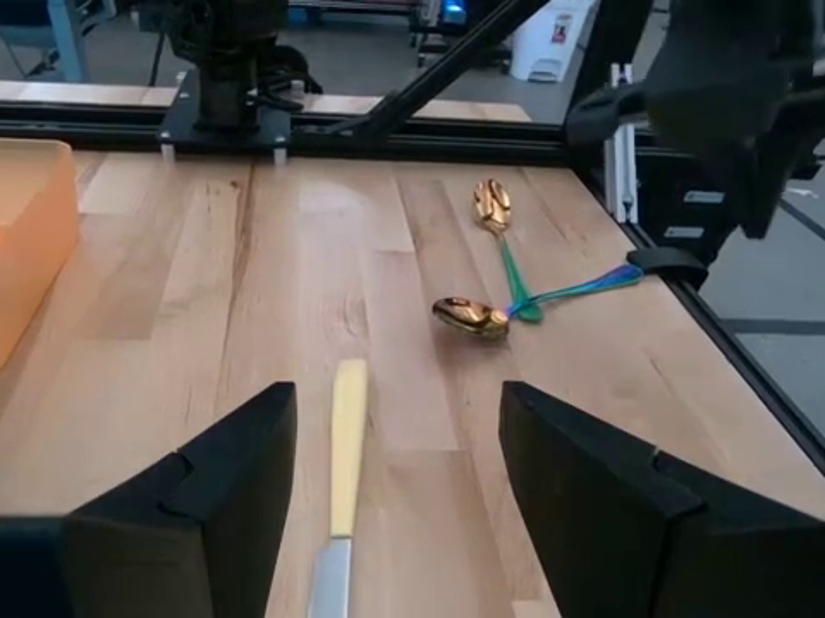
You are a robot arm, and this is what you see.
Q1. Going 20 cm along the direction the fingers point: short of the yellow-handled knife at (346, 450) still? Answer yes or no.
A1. No

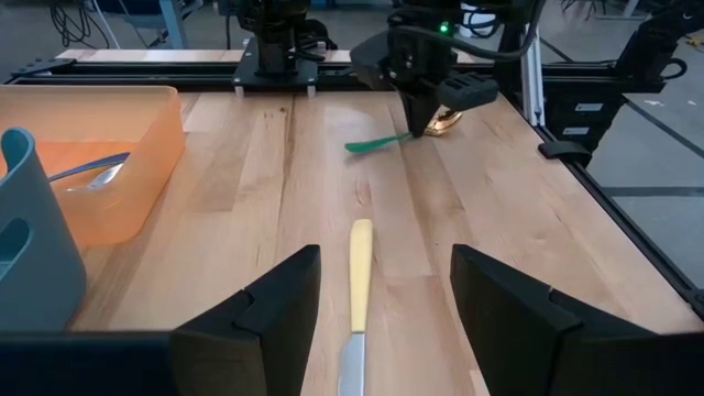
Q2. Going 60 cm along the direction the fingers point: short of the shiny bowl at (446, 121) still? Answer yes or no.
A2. No

